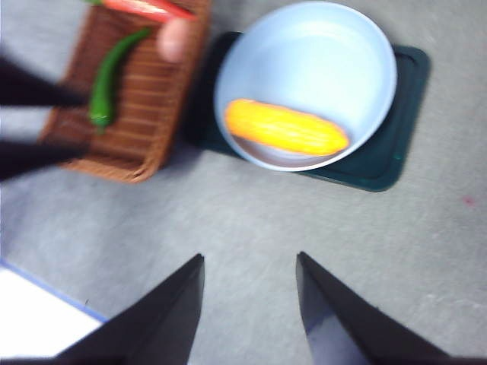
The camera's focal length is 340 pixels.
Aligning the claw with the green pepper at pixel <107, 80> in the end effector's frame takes eight inches to the left and one inch up.
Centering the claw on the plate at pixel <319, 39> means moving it three inches to the right and three inches up.
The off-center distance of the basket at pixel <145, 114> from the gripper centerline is six inches to the left.
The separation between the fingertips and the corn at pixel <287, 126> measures ten inches.
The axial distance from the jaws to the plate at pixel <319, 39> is thirteen inches.
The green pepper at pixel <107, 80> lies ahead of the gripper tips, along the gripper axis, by fifteen inches.
